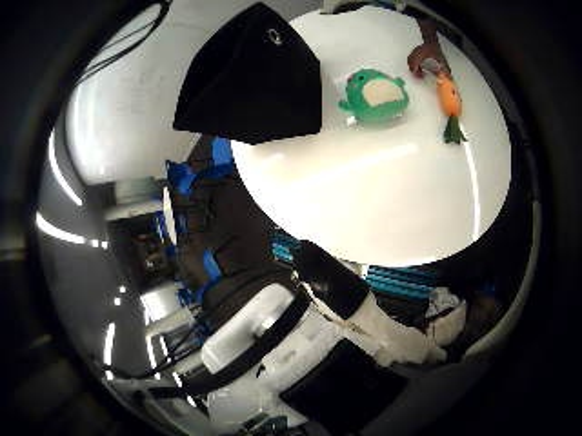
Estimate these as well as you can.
Hey, which is nearer the camera, the surface at (253, 306) or the round white table at (382, 218)?
Answer: the surface at (253, 306)
Is it the surface at (350, 95) or the surface at (293, 195) that's closer to the camera?
Answer: the surface at (350, 95)
For this photo, is the surface at (190, 293) or the surface at (271, 195) closer to the camera?
Answer: the surface at (271, 195)
Could you tell me how far apart the round white table at (382, 218) and the surface at (271, 195) really are (inches)?
Answer: 13.2 inches
Range to the surface at (319, 166) (inches)?
Answer: 13.8 inches
